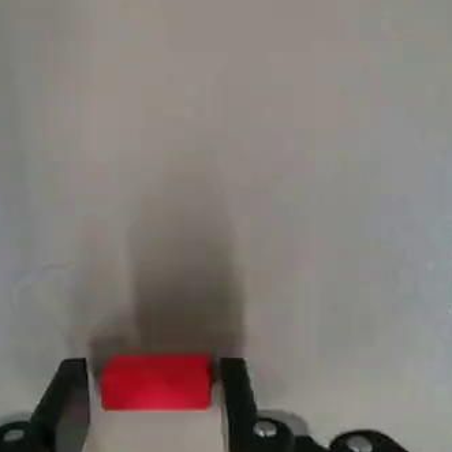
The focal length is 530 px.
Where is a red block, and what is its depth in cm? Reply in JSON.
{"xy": [161, 381], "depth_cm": 14.9}
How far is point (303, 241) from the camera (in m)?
0.151
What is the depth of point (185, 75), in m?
0.146
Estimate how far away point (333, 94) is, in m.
0.144
